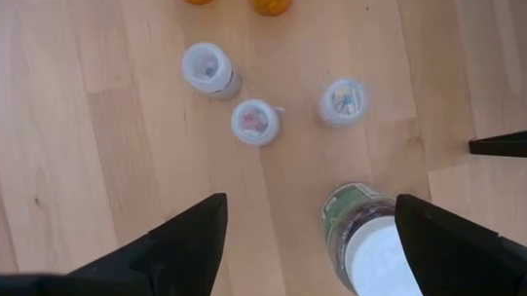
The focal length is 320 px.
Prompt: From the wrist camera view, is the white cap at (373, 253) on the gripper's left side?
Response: No

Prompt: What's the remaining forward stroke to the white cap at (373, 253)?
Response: 1.6in

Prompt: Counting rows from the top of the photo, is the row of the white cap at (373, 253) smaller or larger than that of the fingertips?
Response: Larger

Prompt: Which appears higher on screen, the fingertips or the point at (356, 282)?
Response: The fingertips

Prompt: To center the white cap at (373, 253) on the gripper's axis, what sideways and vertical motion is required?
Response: 1.4in to the right; 1.9in down

